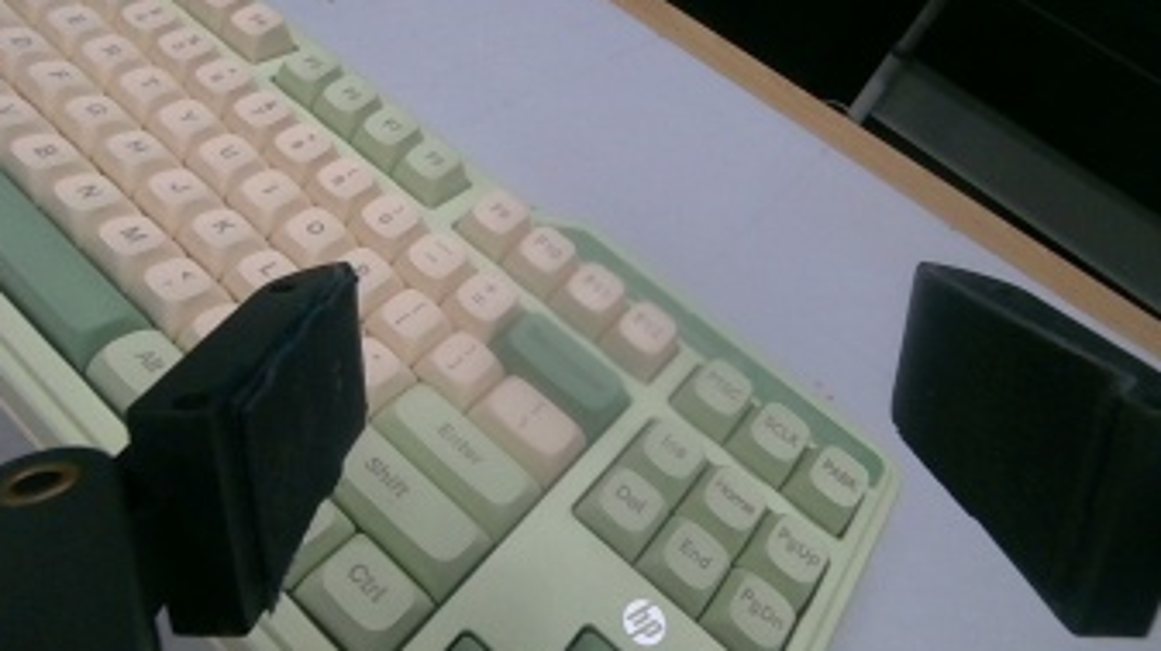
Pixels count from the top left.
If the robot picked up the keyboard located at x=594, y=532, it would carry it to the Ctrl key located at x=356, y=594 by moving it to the left in the frame.
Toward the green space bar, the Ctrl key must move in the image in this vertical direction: up.
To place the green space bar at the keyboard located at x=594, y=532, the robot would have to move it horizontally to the right in the image.
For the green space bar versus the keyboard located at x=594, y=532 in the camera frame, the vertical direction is up.
